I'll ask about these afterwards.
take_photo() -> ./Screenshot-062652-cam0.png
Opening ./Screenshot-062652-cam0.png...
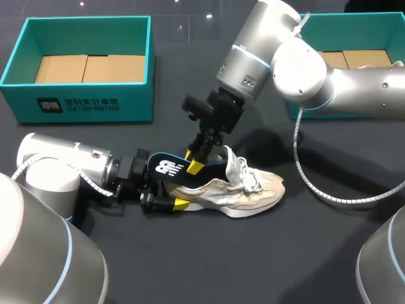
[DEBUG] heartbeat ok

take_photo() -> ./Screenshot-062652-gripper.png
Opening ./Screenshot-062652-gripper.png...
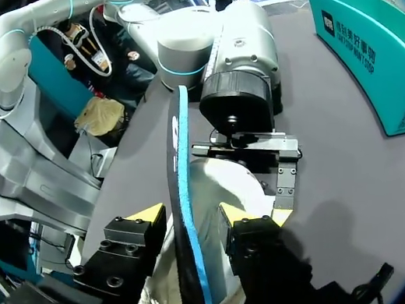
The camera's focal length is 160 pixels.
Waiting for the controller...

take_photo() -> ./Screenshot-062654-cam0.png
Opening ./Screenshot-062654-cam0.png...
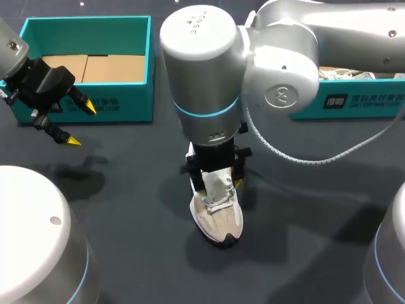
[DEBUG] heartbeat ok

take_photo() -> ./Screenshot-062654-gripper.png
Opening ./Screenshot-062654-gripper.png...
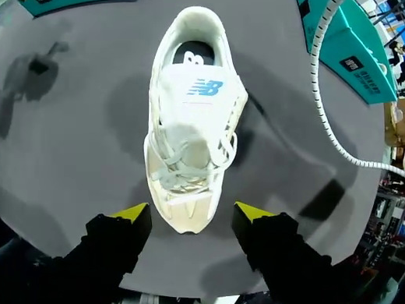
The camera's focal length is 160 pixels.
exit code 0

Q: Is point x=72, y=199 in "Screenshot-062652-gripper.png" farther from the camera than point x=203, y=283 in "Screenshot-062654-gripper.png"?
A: Yes
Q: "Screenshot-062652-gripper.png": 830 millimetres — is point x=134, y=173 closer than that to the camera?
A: Yes
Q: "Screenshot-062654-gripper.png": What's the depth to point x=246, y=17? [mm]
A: 250 millimetres
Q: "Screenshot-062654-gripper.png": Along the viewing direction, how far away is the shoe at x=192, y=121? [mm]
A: 146 millimetres
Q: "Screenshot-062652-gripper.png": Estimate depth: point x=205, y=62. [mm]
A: 277 millimetres
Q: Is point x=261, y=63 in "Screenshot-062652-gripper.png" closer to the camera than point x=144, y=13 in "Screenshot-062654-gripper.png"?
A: Yes
